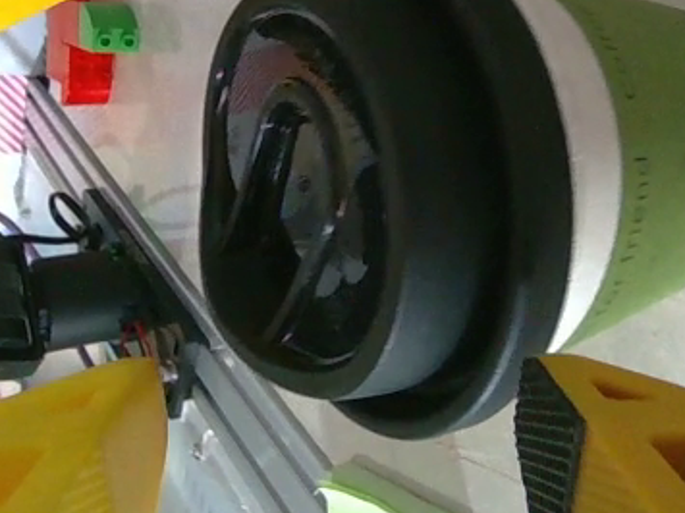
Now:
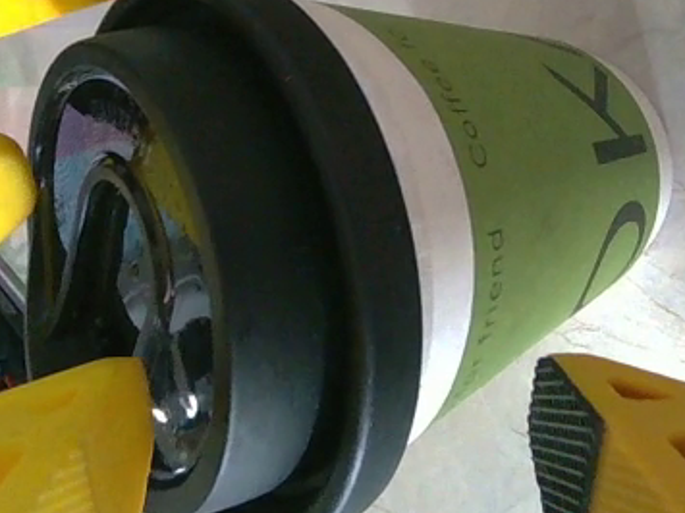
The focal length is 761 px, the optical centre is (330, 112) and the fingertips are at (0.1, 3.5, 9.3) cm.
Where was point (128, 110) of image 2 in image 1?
[312, 39]
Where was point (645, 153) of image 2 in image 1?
out of view
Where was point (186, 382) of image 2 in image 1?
[359, 272]
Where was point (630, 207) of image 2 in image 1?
out of view
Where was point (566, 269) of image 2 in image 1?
out of view
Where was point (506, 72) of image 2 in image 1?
[654, 27]
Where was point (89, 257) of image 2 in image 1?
[261, 176]
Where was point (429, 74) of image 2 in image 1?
[586, 16]
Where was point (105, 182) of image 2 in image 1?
[285, 103]
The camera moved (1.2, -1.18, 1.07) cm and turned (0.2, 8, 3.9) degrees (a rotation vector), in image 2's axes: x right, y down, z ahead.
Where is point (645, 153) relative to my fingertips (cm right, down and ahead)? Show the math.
In image 1: out of view, so can't triangulate
Depth: about 16.1 cm
Right of the camera = (x - centre x) * depth / focal length = (645 - 330) * 16.1 / 761 = 6.7 cm
Down from the camera = (y - centre y) * depth / focal length = (153 - 112) * 16.1 / 761 = 0.9 cm
Offset = (right, down, depth) - fingertips = (6.7, 0.9, 16.1) - (0.1, 3.5, 9.3) = (6.6, -2.6, 6.8) cm
If I closed now, would that point be between the fingertips? no
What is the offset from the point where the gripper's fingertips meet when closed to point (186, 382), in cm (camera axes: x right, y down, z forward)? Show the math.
In image 1: (359, 272)
Lens distortion: small
Corrected for the turn = (359, 272) rotated by (-0.2, -8, -3.9) degrees = (264, 277)
Disparity in y = 277 - 382 = -105 px
Pixels from centre = 277 - 112 = 165 px
Depth = (focal length * move down - pixels from centre * move ahead) / disparity = (761 * (-1.18) - 165 * 1.07) / (-105) = (-897.98 - 176.55) / (-105) = -1074.53 / (-105) = 10.2 cm
Right of the camera = (x - centre x) * depth / focal length = (186 - 330) * 10.2 / 761 = -1.9 cm
Down from the camera = (y - centre y) * depth / focal length = (382 - 112) * 10.2 / 761 = 3.6 cm
Offset = (right, down, depth) - fingertips = (-1.9, 3.6, 10.2) - (0.1, 3.5, 9.3) = (-2.0, 0.1, 0.9) cm
If I closed now, would that point be between the fingertips? maybe
